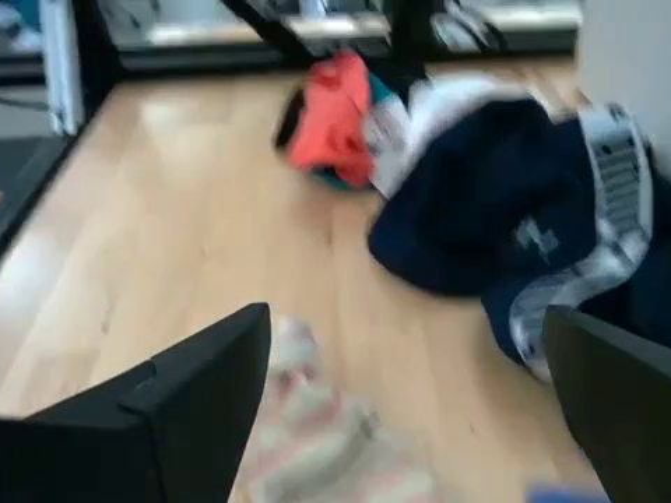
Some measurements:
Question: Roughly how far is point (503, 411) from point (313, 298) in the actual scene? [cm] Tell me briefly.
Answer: That's roughly 13.5cm.

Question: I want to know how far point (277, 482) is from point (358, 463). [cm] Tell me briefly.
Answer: Straight line: 3.6cm.

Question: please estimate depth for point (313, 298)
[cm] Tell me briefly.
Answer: Point (313, 298) sits about 30.2cm away.

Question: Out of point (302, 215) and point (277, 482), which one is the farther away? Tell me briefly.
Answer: I think point (302, 215).

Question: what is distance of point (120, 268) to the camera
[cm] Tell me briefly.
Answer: Approximately 33.2cm.

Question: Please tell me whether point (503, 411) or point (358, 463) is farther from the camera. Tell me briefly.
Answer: Probably point (503, 411).

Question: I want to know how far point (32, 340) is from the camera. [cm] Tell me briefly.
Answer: It's roughly 29.2cm from the lens.

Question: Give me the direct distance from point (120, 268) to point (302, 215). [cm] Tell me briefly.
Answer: Somewhere around 13.6cm.

